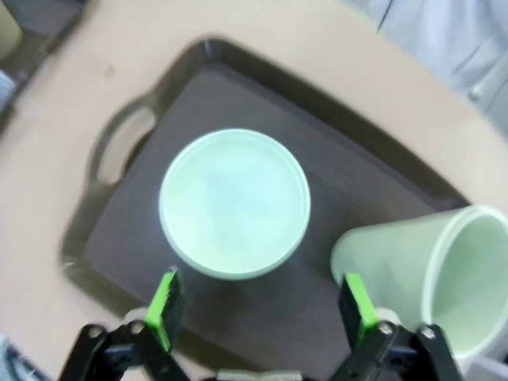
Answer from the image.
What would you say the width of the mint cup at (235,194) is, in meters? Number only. 0.115
